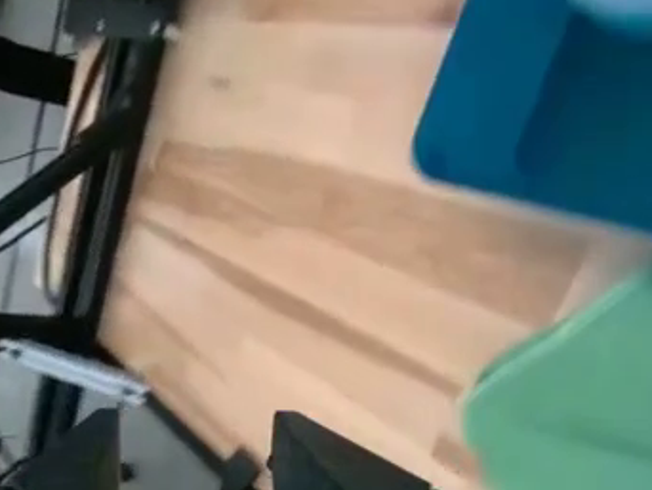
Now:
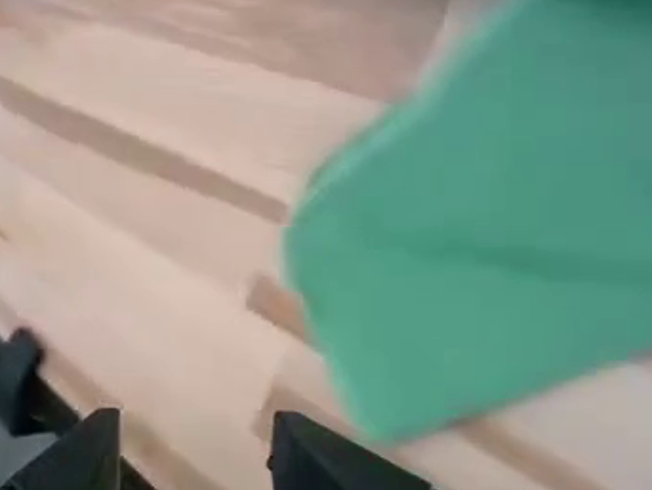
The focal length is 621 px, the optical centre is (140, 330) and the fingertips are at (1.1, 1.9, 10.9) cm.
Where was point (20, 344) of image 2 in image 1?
[240, 461]
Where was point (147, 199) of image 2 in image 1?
[346, 365]
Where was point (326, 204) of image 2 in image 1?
[494, 393]
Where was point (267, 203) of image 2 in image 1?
[446, 383]
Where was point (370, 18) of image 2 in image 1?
[519, 265]
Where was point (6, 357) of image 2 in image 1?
[230, 471]
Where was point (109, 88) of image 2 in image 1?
[311, 279]
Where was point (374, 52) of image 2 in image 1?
[523, 290]
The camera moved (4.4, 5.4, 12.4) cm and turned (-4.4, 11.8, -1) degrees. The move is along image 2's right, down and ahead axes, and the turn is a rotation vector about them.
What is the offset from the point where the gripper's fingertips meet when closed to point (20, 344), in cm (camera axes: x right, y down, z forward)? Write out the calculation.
In image 1: (240, 461)
Lens distortion: small
Corrected for the turn = (240, 461) rotated by (4.4, -11.8, 1) degrees = (109, 411)
Disparity in x = 109 - 20 = 89 px
Pixels from centre = 109 - 140 = -31 px
Depth = (focal length * move right - pixels from centre * move ahead) / disparity = (621 * 4.4 - (-31) * 12.4) / 89 = (2732.4 - (-384.4)) / 89 = 3116.8 / 89 = 35.0 cm
Right of the camera = (x - centre x) * depth / focal length = (20 - 140) * 35.0 / 621 = -6.8 cm
Down from the camera = (y - centre y) * depth / focal length = (344 - 330) * 35.0 / 621 = 0.8 cm
From the fingertips = (right, down, depth) - fingertips = (-6.8, 0.8, 35.0) - (1.1, 1.9, 10.9) = (-7.9, -1.1, 24.1) cm
If I closed now, would that point be between the fingertips? no
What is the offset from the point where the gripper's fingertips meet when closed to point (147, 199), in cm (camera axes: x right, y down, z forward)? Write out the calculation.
In image 1: (346, 365)
Lens distortion: small
Corrected for the turn = (346, 365) rotated by (4.4, -11.8, 1) degrees = (211, 319)
Disparity in y = 319 - 199 = 120 px
Pixels from centre = 319 - 330 = -11 px
Depth = (focal length * move down - pixels from centre * move ahead) / disparity = (621 * 5.4 - (-11) * 12.4) / 120 = (3353.4 - (-136.4)) / 120 = 3489.8 / 120 = 29.1 cm
Right of the camera = (x - centre x) * depth / focal length = (147 - 140) * 29.1 / 621 = 0.3 cm
Down from the camera = (y - centre y) * depth / focal length = (199 - 330) * 29.1 / 621 = -6.1 cm
From the fingertips = (right, down, depth) - fingertips = (0.3, -6.1, 29.1) - (1.1, 1.9, 10.9) = (-0.8, -8.0, 18.2) cm
If I closed now, would that point be between the fingertips? no
